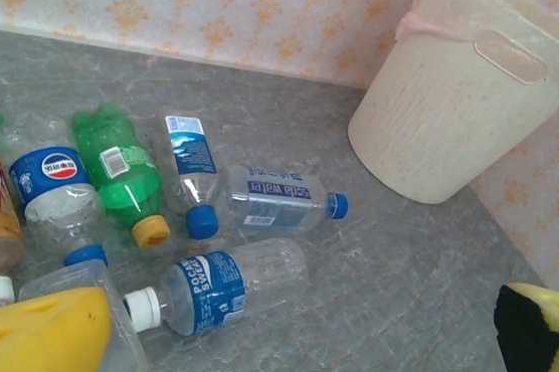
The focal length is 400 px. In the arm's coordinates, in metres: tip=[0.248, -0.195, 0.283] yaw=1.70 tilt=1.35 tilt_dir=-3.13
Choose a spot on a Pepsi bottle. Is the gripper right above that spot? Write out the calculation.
Pepsi bottle: at (54, 184)
Going straight down, the gripper lands: below the image
Error right in the image ≈ -0.119 m
Error up in the image ≈ 0.183 m
Image right, in the arm's axes = (cos(yaw), sin(yaw)) = (cos(1.70), sin(1.70)) = (-0.129, 0.992)
Image up, in the arm's axes = (-sin(yaw), cos(yaw)) = (-0.992, -0.129)
Move = error right × image right + error up × image up = -0.119 × (-0.129, 0.992) + 0.183 × (-0.992, -0.129) = (-0.166, -0.142) m
Goal = tip + move = (0.248, -0.195) + (-0.166, -0.142) = (0.082, -0.337) m
Distance to move = √((-0.166)² + (-0.142)²) = 0.218 m
Lined up (within 0.02 m)? 0.218 ≥ 0.02, so no
